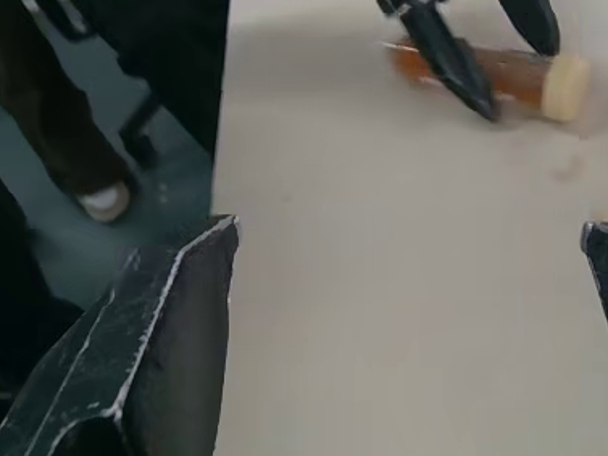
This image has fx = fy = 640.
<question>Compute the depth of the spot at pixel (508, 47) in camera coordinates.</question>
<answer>35 centimeters.</answer>
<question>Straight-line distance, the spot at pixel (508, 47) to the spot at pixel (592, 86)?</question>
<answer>6 centimeters.</answer>
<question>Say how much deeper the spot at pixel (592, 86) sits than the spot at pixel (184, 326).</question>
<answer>24 centimeters.</answer>
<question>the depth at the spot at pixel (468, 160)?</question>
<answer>31 centimeters.</answer>
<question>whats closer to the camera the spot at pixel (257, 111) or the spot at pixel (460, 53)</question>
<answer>The spot at pixel (460, 53).</answer>
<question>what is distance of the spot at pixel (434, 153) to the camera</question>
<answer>32 centimeters.</answer>
